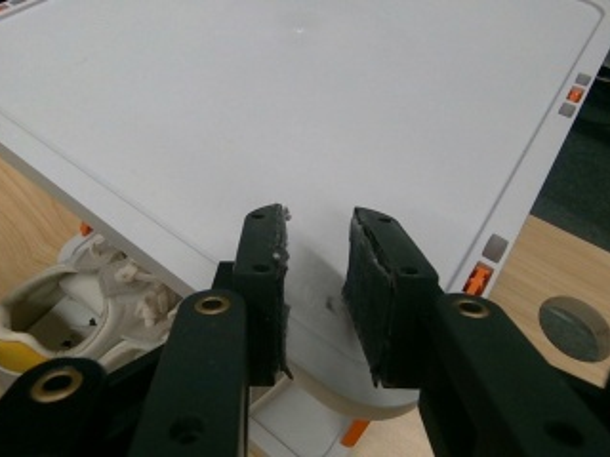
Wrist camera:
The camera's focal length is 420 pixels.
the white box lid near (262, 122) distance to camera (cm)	15
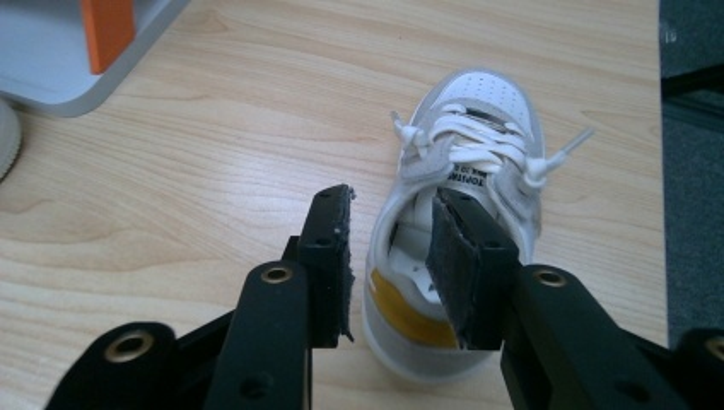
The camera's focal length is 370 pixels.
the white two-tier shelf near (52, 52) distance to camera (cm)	25
